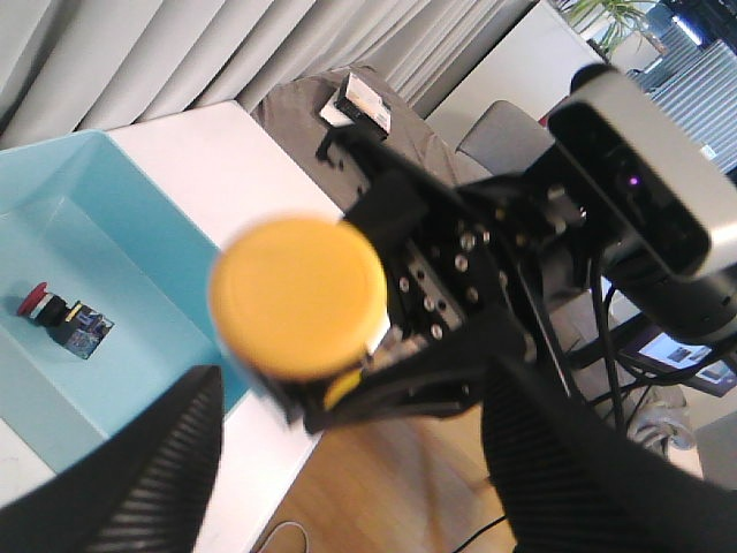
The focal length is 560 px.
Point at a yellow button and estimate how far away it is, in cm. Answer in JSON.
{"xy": [297, 288], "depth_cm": 16.7}
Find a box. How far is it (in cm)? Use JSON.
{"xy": [88, 227], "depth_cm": 64.5}
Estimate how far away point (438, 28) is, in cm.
166.9
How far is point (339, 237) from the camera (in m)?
0.18
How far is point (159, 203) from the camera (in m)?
0.62
